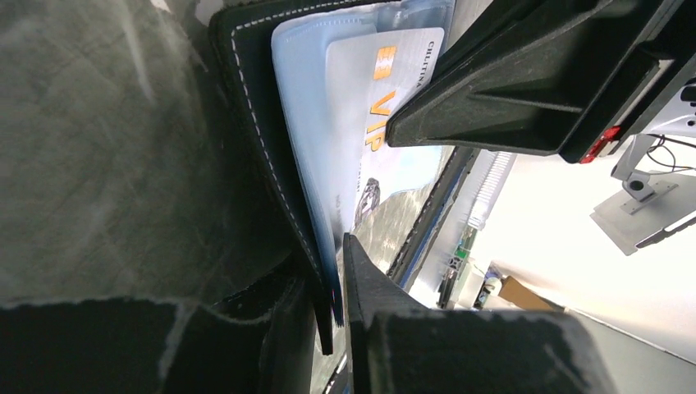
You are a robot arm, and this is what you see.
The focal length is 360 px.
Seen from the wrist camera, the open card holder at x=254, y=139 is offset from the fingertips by 15 millimetres to the left.
